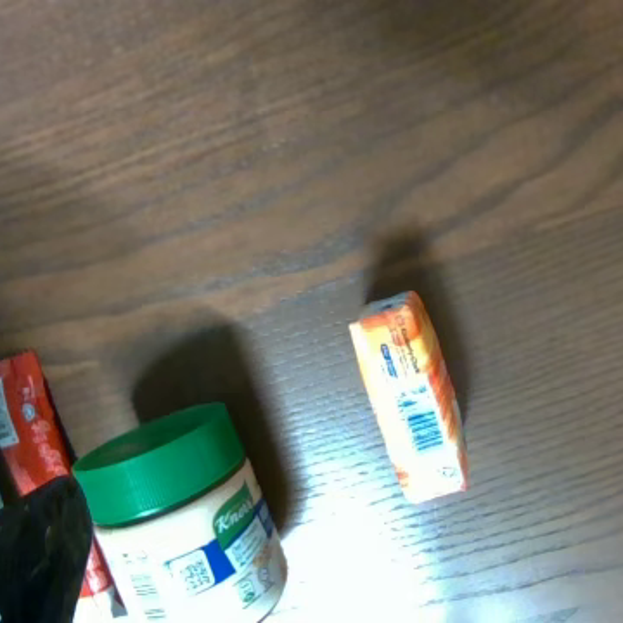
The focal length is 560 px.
Does the gripper overshoot the jar with its fingertips when it advances 3.6 cm in its pointing direction? Write 1 for yes and 0 for no.
0

Is the orange box at pixel (400, 357) positioned on the right or on the left of the red pack, as seen in the image?
right

is the robot hand on the right or left of the jar in this shot?
right

Can you tell me whether the gripper should move up or down in the image to get closer to the jar?
down

For reaching the jar, does the orange box at pixel (400, 357) go up or down in the picture?
down

For reaching the jar, does the red pack go up or down in the picture?
down

